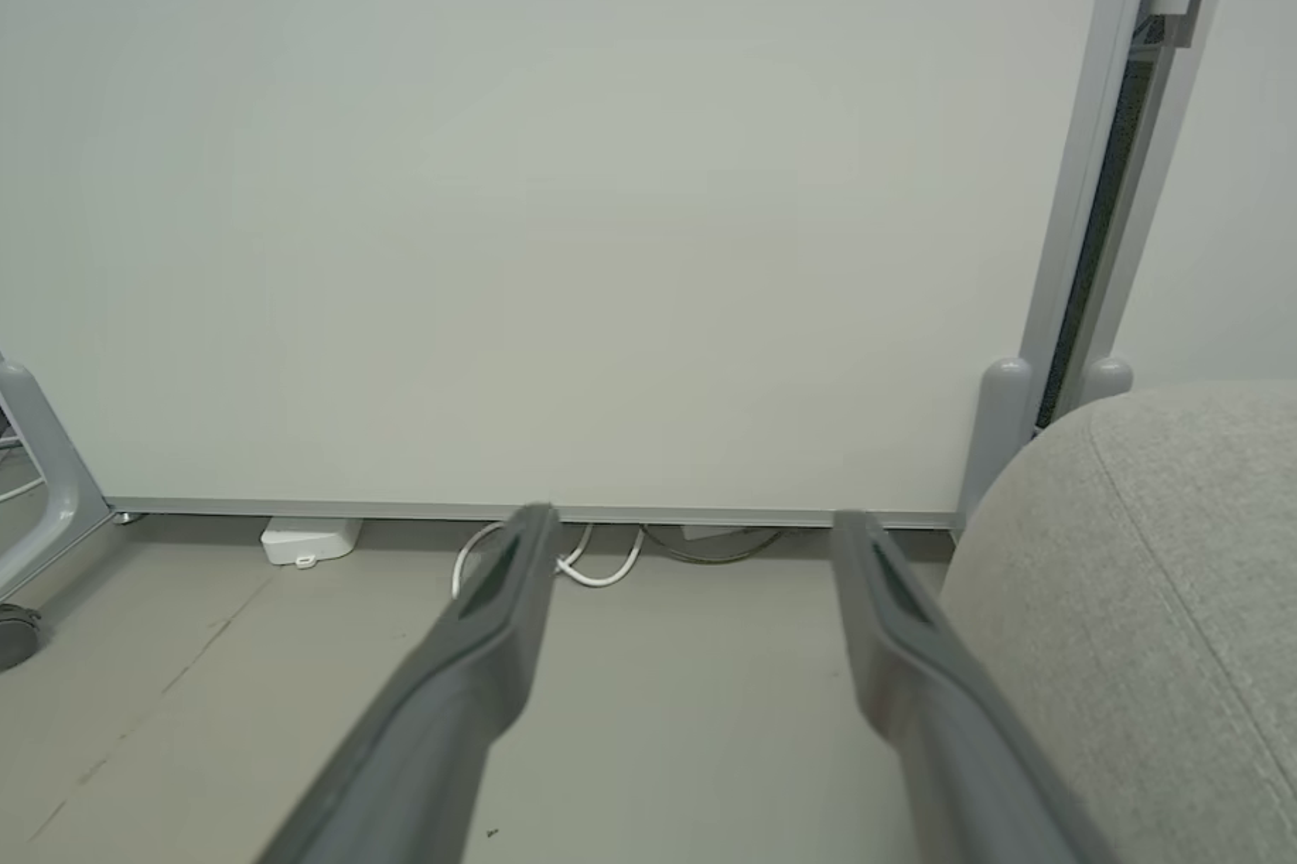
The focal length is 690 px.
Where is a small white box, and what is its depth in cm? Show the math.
Location: (310, 539)
Edges: (262, 543), (355, 543)
Apparent size = 355 - 262 = 93 px
Physical size ~ 9.9 cm
Depth = focal length * physical size / apparent size = 690 * 9.9 / 93 = 73.5 cm
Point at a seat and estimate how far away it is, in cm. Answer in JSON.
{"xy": [1287, 583], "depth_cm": 20.3}
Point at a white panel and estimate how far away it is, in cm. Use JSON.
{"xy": [509, 243], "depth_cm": 56.6}
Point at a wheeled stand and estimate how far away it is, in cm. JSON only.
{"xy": [2, 637], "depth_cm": 65.4}
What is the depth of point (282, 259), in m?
0.591
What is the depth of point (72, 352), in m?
0.664
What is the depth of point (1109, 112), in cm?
47.8
